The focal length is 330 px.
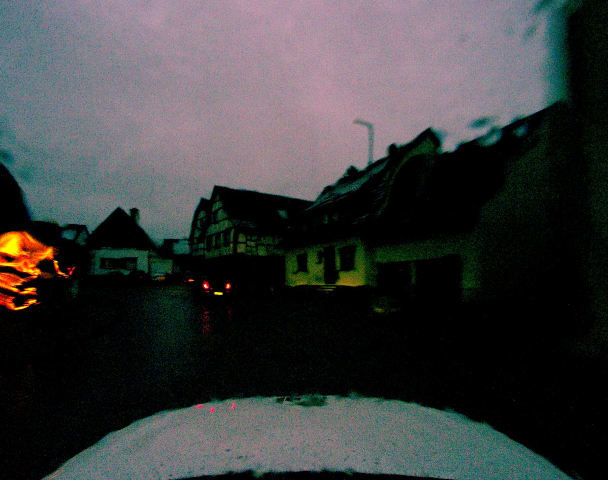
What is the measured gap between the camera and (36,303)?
363 inches

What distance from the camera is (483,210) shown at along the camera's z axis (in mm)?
11623

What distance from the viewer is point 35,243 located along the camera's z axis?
13.0 meters

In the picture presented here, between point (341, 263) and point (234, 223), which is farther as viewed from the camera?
point (234, 223)

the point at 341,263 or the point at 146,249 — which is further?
the point at 146,249

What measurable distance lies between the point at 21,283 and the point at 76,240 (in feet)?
13.1

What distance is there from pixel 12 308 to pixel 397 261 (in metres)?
14.4

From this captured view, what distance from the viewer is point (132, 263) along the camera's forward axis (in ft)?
140

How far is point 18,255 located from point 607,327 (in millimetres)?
17261

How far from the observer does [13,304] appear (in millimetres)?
9966

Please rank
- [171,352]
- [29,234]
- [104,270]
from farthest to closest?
[104,270] → [29,234] → [171,352]

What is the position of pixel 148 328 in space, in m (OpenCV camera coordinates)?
(-4.94, 2.76, 10.01)

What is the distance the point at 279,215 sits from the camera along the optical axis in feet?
97.4

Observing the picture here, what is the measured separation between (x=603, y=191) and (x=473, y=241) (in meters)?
7.90

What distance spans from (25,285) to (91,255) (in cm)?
431

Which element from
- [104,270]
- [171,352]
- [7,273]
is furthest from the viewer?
[104,270]

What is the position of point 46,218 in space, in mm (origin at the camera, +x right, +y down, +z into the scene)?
(-11554, -914, 14539)

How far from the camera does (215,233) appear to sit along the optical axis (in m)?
29.4

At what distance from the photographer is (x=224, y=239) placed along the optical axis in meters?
27.7

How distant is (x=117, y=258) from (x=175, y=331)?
3906 cm

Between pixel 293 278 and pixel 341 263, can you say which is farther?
pixel 293 278

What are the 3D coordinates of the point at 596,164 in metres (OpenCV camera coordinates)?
(3.60, -0.91, 4.24)

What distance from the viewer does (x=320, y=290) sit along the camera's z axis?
792 inches
